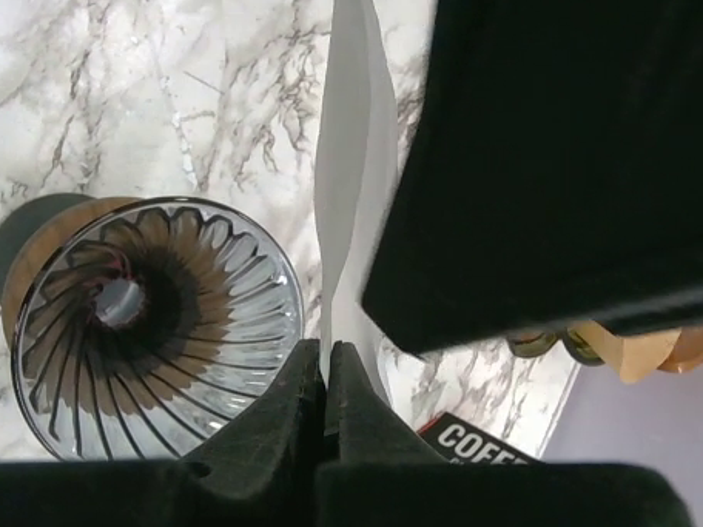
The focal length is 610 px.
> Of the point at column 478, row 210 and the point at column 318, row 429, which one is farther from the camera?
point at column 318, row 429
> For this image, determine the depth of the point at column 256, row 91. In mm, please. Just the number.
442
> Give me the range from the camera to the point at column 296, row 153. In mm, please. Just the number.
469
> Out of the point at column 381, row 3 and the point at column 618, row 446, which is closer in?
point at column 381, row 3
